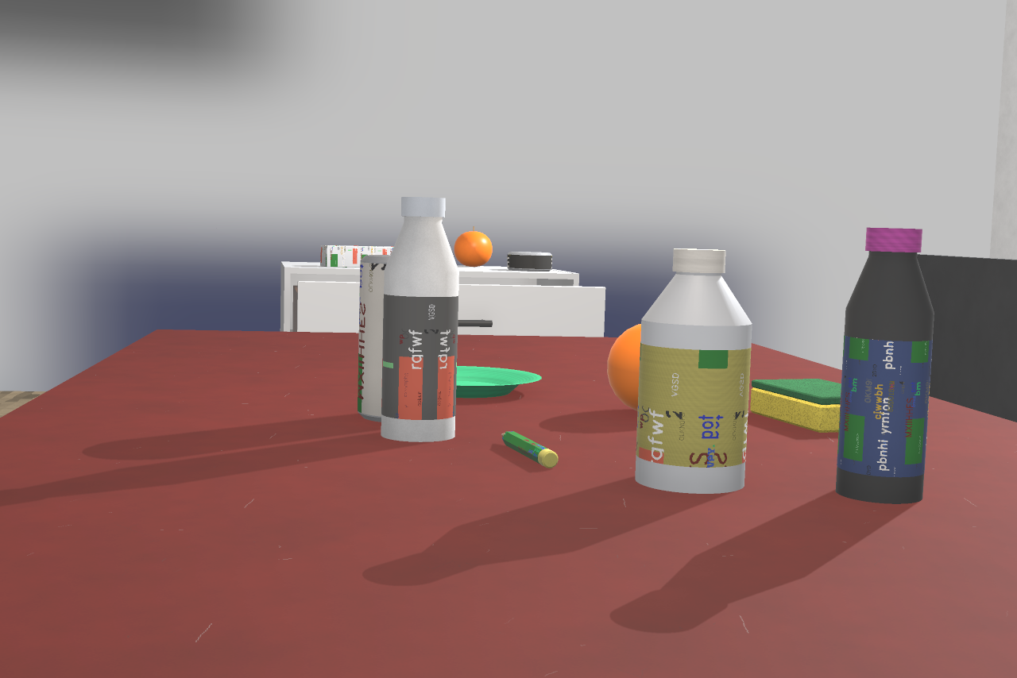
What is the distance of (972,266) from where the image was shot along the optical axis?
4.857 ft

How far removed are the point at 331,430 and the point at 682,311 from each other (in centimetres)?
29.2

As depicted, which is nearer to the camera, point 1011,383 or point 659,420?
point 659,420

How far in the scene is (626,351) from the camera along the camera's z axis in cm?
94.3

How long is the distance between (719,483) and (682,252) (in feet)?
0.435

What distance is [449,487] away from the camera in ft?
2.216

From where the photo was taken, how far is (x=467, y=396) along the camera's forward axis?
1.024m

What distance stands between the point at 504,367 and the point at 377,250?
3.256 ft

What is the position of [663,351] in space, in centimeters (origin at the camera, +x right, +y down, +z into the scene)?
(8.7, 0.7, 67.8)

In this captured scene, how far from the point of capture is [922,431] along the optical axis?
2.193ft

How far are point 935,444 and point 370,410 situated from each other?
40.9cm

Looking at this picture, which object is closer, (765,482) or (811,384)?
(765,482)

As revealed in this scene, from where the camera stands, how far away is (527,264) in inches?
88.50

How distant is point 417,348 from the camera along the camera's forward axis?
806mm

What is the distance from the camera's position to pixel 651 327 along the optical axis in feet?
2.248

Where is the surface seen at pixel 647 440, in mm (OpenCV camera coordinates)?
(80, 58, 690)

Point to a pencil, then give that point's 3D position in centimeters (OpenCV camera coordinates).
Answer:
(530, 448), at (1.4, 6.9, 75.7)

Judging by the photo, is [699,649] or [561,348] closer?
[699,649]
